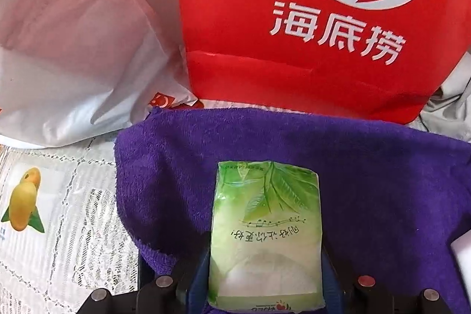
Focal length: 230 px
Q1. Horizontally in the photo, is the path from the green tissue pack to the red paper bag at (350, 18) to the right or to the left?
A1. Right

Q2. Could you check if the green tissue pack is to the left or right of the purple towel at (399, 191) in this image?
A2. Left

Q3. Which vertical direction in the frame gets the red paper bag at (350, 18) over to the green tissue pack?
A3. Down

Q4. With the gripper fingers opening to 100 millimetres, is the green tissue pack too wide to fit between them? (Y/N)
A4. N

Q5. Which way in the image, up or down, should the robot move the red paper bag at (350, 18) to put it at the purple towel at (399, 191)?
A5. Down

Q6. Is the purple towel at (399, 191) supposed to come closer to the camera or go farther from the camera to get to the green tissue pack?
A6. Closer

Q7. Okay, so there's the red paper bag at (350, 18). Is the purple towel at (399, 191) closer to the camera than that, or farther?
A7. Farther

